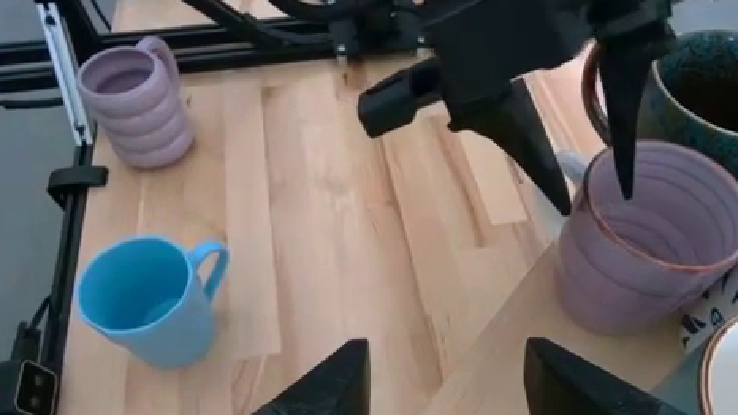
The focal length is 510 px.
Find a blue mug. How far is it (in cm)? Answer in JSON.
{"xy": [146, 296], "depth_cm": 46.1}
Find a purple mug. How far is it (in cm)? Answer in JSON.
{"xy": [129, 76], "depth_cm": 53.9}
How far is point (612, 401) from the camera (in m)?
0.075
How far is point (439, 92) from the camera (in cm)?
24.3
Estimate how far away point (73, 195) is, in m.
0.560
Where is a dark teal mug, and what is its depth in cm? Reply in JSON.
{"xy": [737, 97], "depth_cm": 33.8}
